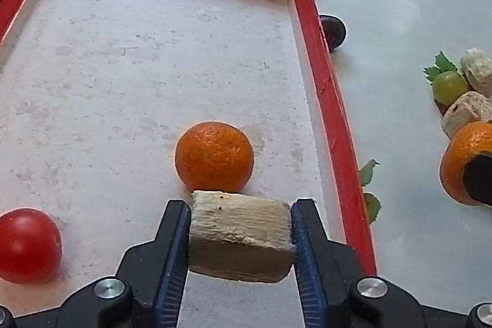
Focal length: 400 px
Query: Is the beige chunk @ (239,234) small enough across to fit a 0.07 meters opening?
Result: Yes
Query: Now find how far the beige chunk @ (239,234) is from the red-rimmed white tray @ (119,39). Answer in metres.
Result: 0.184 meters
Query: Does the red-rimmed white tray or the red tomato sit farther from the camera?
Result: The red-rimmed white tray
